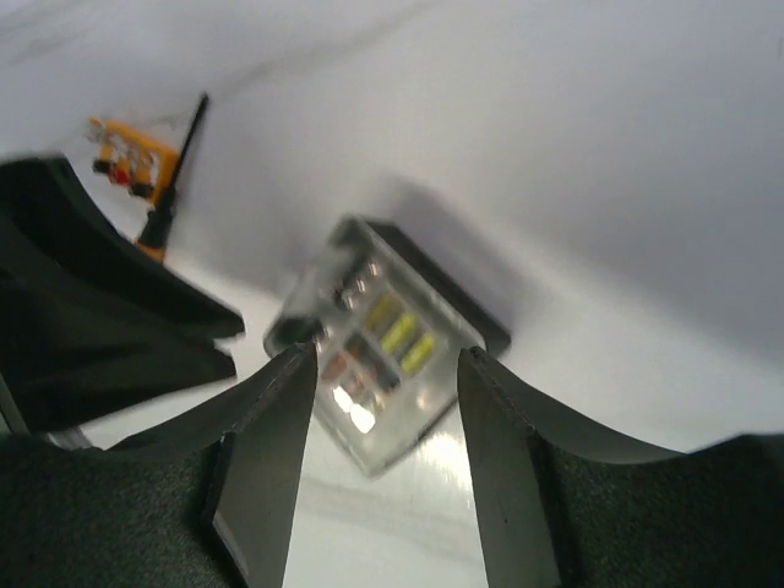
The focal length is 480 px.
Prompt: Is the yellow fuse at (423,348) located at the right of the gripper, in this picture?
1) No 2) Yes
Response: 2

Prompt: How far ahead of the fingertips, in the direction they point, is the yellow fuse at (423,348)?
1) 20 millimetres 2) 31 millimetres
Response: 2

